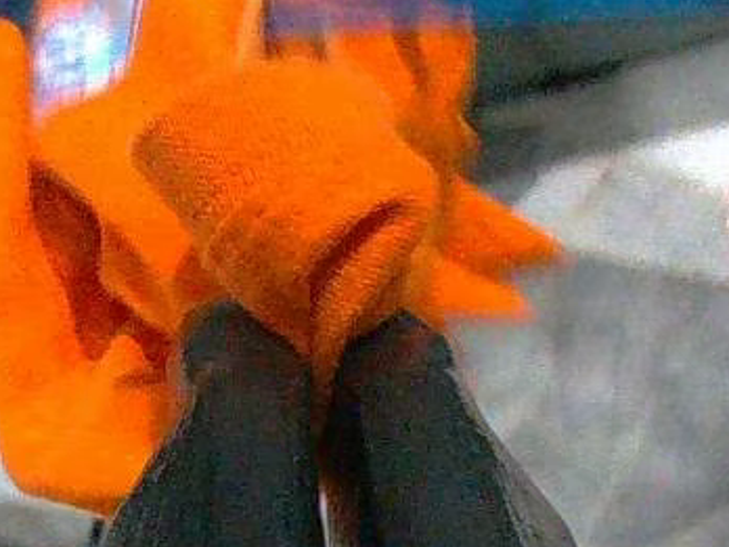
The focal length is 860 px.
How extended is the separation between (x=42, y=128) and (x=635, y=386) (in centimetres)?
84.9

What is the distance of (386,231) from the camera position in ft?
0.250

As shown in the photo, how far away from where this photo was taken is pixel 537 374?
3.183ft

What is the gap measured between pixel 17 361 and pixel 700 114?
102.4cm

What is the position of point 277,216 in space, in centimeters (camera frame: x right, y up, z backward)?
(-0.8, 0.5, -7.4)

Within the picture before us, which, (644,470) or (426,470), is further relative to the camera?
(644,470)

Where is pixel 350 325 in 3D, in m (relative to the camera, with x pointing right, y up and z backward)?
(-0.001, -0.005, -0.076)

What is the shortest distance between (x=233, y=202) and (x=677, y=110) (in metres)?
1.061

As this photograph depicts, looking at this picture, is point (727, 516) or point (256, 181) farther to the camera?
point (727, 516)

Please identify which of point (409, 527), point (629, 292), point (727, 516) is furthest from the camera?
point (629, 292)

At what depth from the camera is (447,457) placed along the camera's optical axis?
6.7cm

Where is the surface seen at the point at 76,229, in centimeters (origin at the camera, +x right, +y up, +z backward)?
(-4.7, 0.7, -13.3)

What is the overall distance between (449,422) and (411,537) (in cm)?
1.1

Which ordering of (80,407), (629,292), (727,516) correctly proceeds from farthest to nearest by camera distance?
(629,292) → (727,516) → (80,407)

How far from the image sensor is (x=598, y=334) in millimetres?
959

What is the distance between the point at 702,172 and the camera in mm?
994

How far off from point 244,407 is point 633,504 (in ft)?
2.793

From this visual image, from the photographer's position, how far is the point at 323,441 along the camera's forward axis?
0.079 meters

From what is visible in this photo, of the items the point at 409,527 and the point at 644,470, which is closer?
the point at 409,527

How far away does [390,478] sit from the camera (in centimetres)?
6.6

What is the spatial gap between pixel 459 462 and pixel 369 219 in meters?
0.022

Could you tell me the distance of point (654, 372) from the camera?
2.970 feet

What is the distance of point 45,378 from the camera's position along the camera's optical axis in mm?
126
